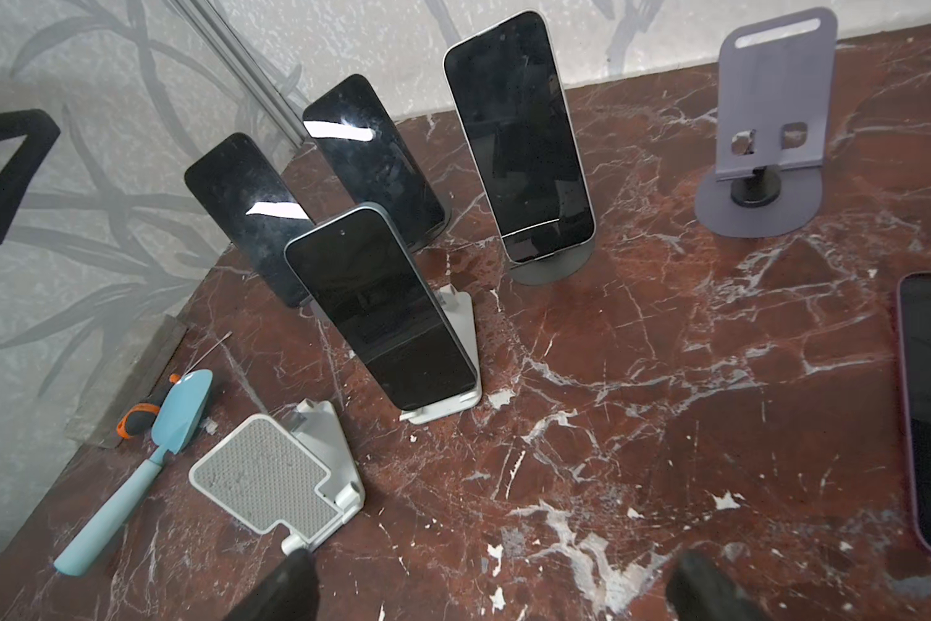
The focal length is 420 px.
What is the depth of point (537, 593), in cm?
24.7
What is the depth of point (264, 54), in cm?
69.0
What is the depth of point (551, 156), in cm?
29.4
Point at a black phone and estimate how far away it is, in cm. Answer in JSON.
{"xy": [350, 258], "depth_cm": 25.7}
